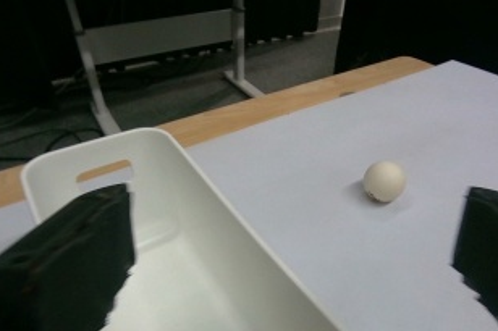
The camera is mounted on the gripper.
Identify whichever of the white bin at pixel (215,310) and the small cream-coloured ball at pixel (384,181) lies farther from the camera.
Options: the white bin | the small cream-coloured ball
the small cream-coloured ball
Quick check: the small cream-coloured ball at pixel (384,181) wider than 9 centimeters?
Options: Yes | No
No
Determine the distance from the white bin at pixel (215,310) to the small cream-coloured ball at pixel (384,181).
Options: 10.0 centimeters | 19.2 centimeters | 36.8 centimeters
19.2 centimeters
